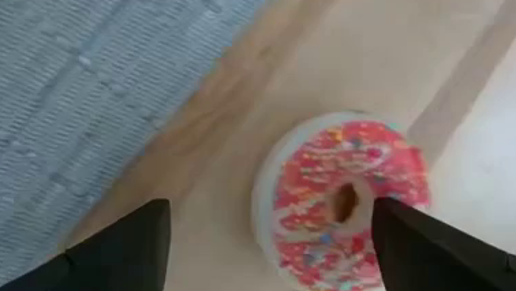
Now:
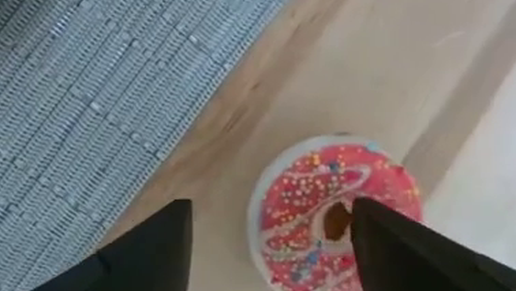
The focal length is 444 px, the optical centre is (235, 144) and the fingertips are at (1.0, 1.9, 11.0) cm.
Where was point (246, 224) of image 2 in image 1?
[252, 203]
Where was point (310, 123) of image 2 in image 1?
[316, 97]
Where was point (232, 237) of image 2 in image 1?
[232, 217]
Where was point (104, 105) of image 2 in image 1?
[95, 60]
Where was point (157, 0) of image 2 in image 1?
out of view
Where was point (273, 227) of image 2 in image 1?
[289, 205]
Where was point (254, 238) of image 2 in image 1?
[263, 217]
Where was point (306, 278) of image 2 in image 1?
[320, 261]
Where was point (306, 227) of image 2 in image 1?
[323, 206]
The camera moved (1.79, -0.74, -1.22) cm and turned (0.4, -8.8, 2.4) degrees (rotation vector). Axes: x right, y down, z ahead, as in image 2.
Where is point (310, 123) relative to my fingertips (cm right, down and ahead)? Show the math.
Match in image 1: (316, 97)
Lens distortion: small
Corrected for the turn = (316, 97) rotated by (-0.4, 8.8, -2.4) degrees = (387, 93)
Disparity in x = 387 − 310 = 77 px
Pixels from centre = 387 − 235 = 152 px
Depth = (focal length × move right − pixels from centre × move ahead) / disparity = (444 × 1.79 − 152 × (-1.22)) / 77 = (794.76 − (-185.44)) / 77 = 980.2 / 77 = 12.7 cm
Right of the camera = (x − centre x) × depth / focal length = (310 − 235) × 12.7 / 444 = 2.1 cm
Down from the camera = (y − centre y) × depth / focal length = (123 − 144) × 12.7 / 444 = -0.6 cm
Offset = (right, down, depth) − fingertips = (2.1, -0.6, 12.7) − (1.0, 1.9, 11.0) = (1.1, -2.5, 1.7) cm
Between the fingers? no
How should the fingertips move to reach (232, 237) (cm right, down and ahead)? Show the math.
Match in image 1: (232, 217)
Lens distortion: small
Corrected for the turn = (232, 217) rotated by (-0.4, 8.8, -2.4) degrees = (304, 220)
Disparity in x = 304 − 232 = 72 px
Pixels from centre = 304 − 235 = 69 px
Depth = (focal length × move right − pixels from centre × move ahead) / disparity = (444 × 1.79 − 69 × (-1.22)) / 72 = (794.76 − (-84.18)) / 72 = 878.94 / 72 = 12.2 cm
Right of the camera = (x − centre x) × depth / focal length = (232 − 235) × 12.2 / 444 = -0.1 cm
Down from the camera = (y − centre y) × depth / focal length = (237 − 144) × 12.2 / 444 = 2.6 cm
Offset = (right, down, depth) − fingertips = (-0.1, 2.6, 12.2) − (1.0, 1.9, 11.0) = (-1.1, 0.7, 1.2) cm
Between the fingers? maybe
